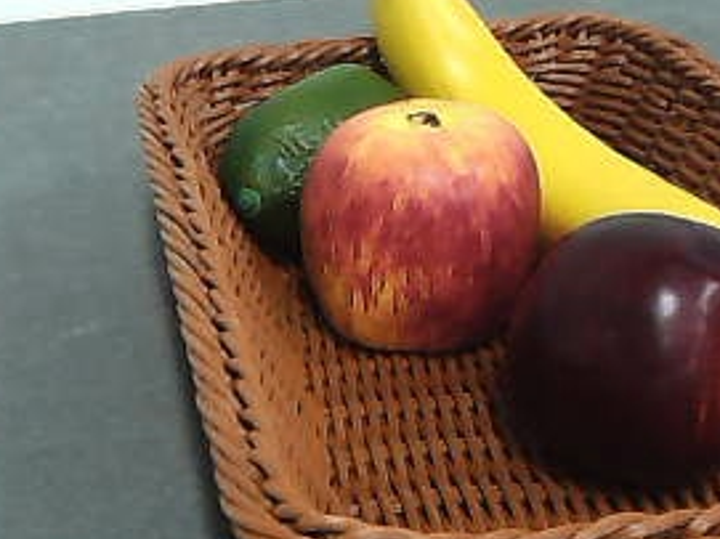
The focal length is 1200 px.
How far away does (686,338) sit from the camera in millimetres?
287

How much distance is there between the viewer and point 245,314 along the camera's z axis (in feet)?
0.995

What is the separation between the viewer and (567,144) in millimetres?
395

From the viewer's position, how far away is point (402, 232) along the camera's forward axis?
1.102 feet

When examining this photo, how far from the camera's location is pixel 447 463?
12.77 inches

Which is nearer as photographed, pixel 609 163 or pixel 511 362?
pixel 511 362

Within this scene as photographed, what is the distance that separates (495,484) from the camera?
1.041 feet

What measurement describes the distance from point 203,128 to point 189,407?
117 mm

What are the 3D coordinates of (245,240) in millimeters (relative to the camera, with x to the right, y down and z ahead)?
(-37, -10, 397)

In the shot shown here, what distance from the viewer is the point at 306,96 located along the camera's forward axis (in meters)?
0.408

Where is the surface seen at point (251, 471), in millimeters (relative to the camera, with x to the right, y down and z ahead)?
(-21, 40, 236)

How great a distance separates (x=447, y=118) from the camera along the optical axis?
0.353m

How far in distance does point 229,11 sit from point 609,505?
1.565 feet

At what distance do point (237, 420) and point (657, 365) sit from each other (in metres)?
0.100

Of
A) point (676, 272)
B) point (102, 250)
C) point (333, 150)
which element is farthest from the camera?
point (102, 250)

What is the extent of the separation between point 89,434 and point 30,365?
46 millimetres

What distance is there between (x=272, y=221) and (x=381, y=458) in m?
0.104

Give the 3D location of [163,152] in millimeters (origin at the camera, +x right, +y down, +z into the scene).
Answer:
(-61, -37, 375)

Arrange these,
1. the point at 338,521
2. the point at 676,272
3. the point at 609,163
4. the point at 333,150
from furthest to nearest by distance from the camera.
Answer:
the point at 609,163, the point at 333,150, the point at 676,272, the point at 338,521

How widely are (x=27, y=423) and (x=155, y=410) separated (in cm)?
3.9

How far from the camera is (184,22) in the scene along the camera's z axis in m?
0.702

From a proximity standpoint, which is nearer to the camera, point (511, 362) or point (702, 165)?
point (511, 362)

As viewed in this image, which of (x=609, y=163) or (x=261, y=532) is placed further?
(x=609, y=163)
